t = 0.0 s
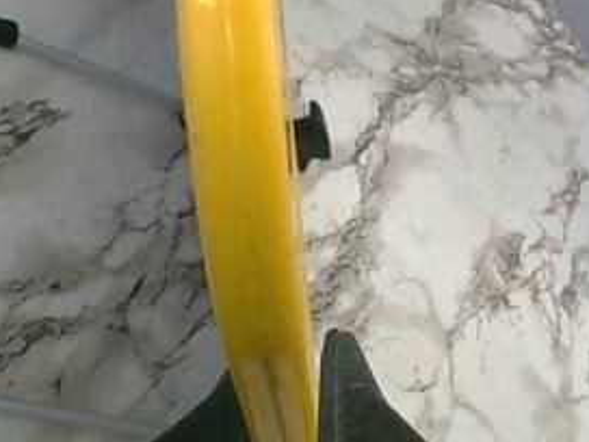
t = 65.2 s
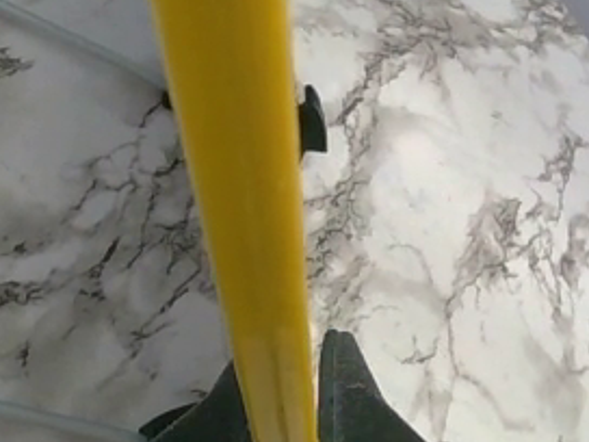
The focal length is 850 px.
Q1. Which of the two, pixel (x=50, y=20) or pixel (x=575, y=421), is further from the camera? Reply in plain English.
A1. My answer is pixel (x=575, y=421).

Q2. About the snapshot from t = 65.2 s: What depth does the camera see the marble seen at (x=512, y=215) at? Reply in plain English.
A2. Approximately 49.5 cm.

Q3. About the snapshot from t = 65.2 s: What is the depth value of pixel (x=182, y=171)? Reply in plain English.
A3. Roughly 33.8 cm from the viewpoint.

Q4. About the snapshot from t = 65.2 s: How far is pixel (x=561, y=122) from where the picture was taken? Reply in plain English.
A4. Maybe 61.2 cm.

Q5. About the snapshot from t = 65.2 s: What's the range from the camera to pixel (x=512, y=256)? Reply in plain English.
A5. Looks like 47.1 cm.

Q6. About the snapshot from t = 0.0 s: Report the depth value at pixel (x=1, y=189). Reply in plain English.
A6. 30.9 cm, roughly.

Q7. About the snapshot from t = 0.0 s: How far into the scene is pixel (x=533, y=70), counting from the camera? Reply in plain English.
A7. I'd say 66.7 cm.

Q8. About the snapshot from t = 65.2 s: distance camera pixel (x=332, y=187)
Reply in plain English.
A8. I'd say 39.6 cm.

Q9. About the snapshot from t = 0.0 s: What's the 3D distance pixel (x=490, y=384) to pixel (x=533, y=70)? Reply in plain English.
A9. 31.9 cm or so.

